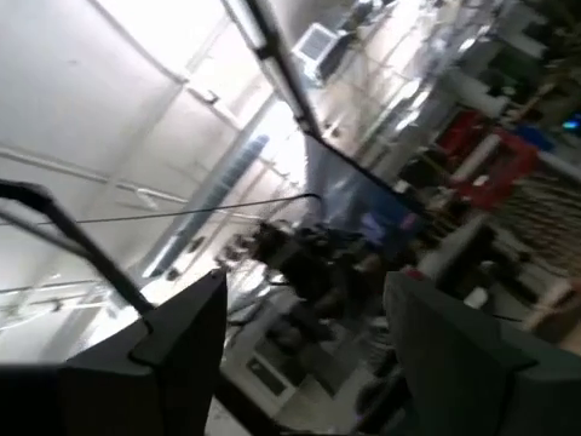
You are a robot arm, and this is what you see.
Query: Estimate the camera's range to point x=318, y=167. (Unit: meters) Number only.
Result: 1.343
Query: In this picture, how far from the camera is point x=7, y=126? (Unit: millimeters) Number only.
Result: 2258
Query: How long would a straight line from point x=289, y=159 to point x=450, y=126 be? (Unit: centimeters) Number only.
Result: 214.0
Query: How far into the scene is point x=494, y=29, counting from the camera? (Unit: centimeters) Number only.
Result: 493.5
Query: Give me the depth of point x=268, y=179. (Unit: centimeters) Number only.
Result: 526.7
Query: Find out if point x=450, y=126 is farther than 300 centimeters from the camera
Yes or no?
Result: yes
